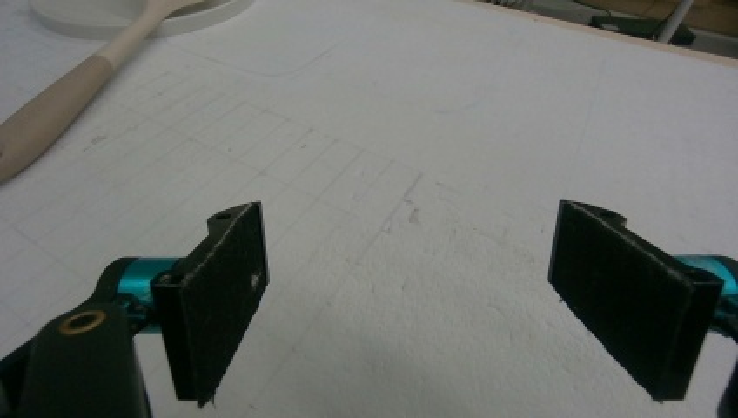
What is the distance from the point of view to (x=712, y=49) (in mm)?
1712

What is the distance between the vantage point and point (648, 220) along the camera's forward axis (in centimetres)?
19.7

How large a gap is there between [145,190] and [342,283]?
0.401ft

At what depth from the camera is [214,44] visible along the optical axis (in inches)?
12.61

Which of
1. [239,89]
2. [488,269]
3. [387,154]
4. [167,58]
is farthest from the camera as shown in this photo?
[167,58]

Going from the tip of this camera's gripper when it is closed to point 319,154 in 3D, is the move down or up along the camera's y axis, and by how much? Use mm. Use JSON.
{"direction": "up", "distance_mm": 39}

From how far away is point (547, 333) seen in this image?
0.155 metres

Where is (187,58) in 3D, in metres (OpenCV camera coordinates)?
(-0.147, -0.121, 0.304)

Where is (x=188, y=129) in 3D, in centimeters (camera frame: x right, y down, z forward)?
(-11.4, -5.0, 24.0)

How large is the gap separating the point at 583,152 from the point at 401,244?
5.43 inches

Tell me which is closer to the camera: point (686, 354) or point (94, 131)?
point (686, 354)

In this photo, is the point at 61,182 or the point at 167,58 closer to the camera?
the point at 61,182

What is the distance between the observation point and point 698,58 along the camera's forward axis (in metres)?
0.321

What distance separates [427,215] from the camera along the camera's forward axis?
0.196 meters

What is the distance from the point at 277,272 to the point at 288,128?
0.356ft

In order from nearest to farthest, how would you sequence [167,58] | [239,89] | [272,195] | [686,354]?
1. [686,354]
2. [272,195]
3. [239,89]
4. [167,58]

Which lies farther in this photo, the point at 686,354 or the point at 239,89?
the point at 239,89

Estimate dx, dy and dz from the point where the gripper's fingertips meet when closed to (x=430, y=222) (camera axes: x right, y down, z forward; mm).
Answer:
(23, 0, 80)

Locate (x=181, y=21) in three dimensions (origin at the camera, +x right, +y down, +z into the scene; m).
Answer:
(-0.163, -0.163, 0.329)

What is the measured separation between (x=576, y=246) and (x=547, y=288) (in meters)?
0.091

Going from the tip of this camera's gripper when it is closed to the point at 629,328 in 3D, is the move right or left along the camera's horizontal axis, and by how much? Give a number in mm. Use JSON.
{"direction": "right", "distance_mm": 42}

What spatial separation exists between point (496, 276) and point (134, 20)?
33.6cm

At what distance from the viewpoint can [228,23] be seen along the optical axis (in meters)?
0.349

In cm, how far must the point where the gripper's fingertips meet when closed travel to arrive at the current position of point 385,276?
6.4

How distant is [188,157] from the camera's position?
0.222 metres

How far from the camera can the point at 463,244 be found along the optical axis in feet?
0.603

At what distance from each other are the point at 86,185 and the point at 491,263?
8.56 inches
